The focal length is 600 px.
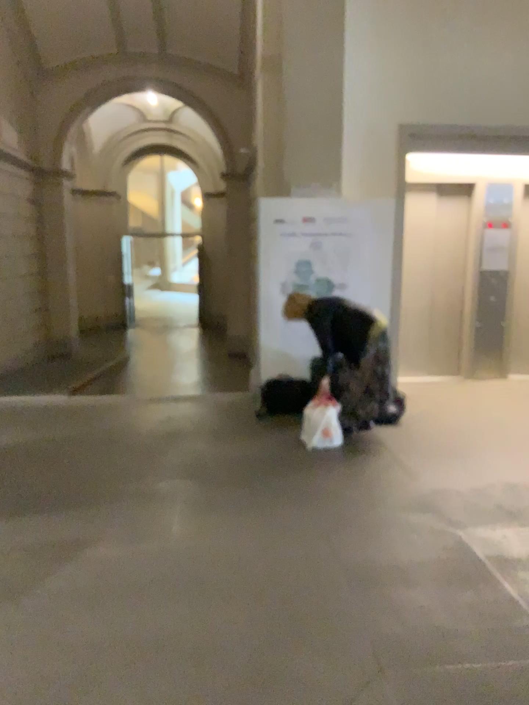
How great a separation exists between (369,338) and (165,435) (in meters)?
1.79

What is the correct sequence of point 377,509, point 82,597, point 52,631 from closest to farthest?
point 52,631, point 82,597, point 377,509

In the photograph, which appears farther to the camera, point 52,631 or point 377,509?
point 377,509

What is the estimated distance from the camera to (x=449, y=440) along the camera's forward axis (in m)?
4.67

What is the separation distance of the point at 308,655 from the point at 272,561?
0.68 m

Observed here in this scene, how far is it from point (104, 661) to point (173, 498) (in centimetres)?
143

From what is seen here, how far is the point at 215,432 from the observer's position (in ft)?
16.0

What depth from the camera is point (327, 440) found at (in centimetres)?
450

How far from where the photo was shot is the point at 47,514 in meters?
3.37

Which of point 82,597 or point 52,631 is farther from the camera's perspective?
point 82,597

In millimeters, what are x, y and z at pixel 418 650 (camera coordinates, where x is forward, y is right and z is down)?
(2258, 580, 1134)

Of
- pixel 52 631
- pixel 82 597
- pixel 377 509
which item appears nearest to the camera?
pixel 52 631

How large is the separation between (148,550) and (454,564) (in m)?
1.49

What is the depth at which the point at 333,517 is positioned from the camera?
3348mm

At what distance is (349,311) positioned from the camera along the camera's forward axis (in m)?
4.68

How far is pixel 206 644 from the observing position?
228 centimetres

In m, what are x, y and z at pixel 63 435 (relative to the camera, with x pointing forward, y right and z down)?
(4.75, -1.61, 0.67)

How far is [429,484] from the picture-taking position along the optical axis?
150 inches

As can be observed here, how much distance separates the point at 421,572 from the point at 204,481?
1.57m

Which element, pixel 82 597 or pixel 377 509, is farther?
pixel 377 509

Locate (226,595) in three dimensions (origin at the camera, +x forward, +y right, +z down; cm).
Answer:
(261, -17, 107)

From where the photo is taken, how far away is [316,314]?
4.77 meters

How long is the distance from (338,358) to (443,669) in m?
2.80
